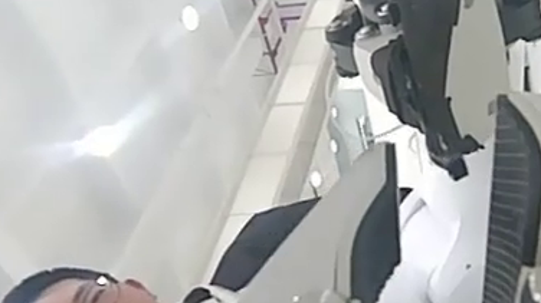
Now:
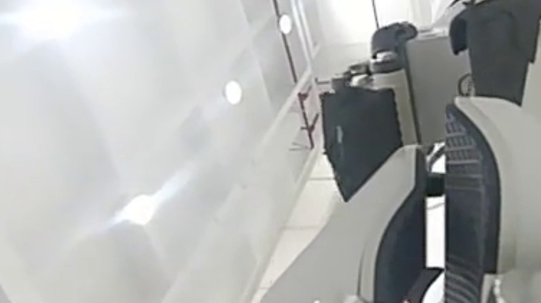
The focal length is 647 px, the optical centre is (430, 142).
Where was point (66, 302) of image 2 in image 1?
[35, 235]
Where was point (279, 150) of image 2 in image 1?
[242, 77]
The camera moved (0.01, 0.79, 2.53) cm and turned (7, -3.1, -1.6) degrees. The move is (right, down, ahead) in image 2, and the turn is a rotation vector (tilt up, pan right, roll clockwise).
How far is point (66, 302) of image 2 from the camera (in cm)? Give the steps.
In image 1: (35, 235)
Lens distortion: too large to triangulate
Depth by eye ≈ 393.6 cm
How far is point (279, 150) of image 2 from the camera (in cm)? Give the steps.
In image 1: (242, 77)
Lens distortion: small
Corrected for the turn = (242, 77) rotated by (-7, 3.1, 1.6) degrees = (281, 152)
Shift in x = 281 - 279 = 2 px, too small to triangulate
Depth by eye ≈ 642.3 cm
